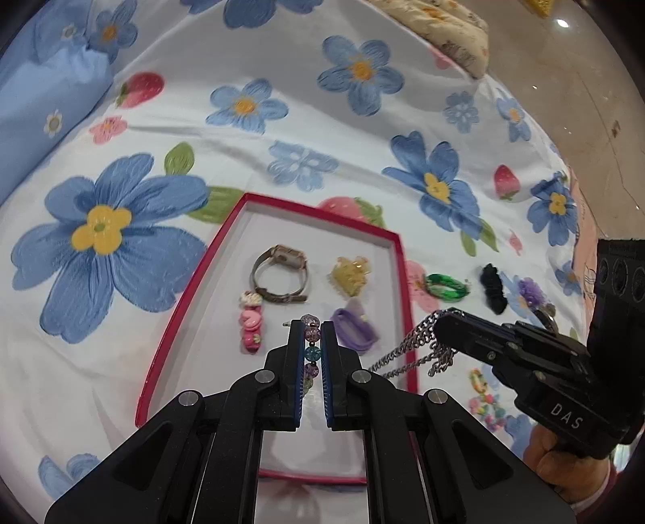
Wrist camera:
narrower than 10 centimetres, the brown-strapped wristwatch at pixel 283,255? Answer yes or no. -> yes
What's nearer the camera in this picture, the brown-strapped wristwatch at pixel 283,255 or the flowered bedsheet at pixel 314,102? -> the brown-strapped wristwatch
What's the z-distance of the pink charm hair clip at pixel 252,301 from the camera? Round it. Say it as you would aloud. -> twenty-three centimetres
